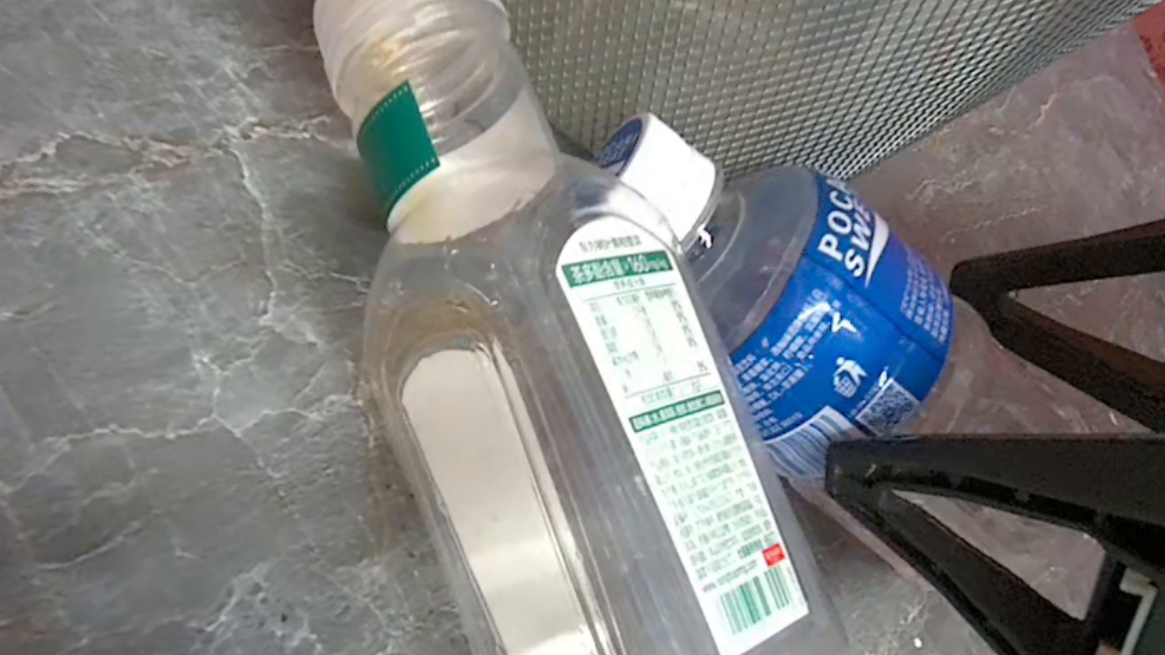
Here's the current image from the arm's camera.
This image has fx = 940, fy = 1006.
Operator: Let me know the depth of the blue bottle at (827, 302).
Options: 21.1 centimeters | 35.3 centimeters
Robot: 21.1 centimeters
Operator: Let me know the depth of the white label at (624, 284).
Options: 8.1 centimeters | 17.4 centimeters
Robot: 17.4 centimeters
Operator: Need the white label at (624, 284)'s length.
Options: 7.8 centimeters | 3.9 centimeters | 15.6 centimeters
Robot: 7.8 centimeters
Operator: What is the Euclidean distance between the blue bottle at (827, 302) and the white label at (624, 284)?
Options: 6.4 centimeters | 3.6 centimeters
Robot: 6.4 centimeters
